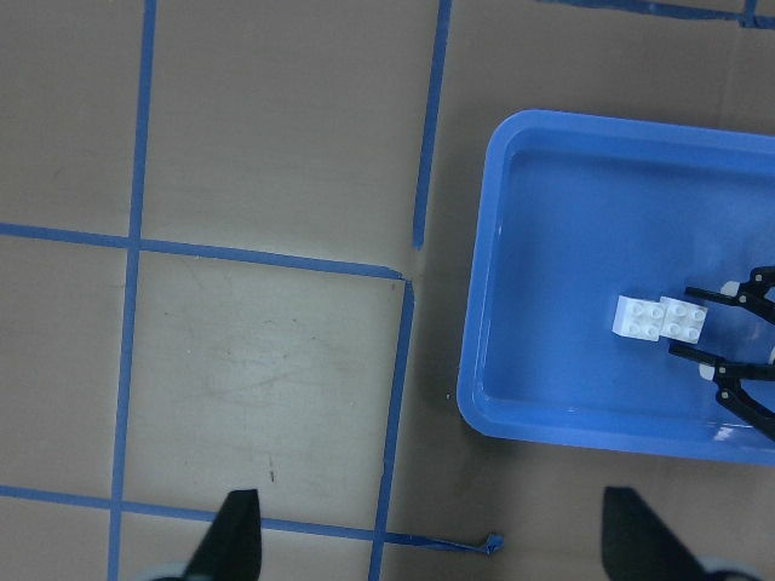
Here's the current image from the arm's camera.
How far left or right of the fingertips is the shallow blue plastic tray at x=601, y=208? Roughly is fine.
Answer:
right: 166 millimeters
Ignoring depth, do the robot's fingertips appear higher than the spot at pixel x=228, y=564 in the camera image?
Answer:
yes
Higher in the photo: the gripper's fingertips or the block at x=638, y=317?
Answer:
the block at x=638, y=317
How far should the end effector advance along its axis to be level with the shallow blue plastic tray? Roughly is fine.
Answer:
~325 millimeters
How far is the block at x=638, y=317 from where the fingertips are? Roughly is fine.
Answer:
~361 millimeters
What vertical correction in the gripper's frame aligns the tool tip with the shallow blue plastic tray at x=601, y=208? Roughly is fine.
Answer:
up: 95 millimeters
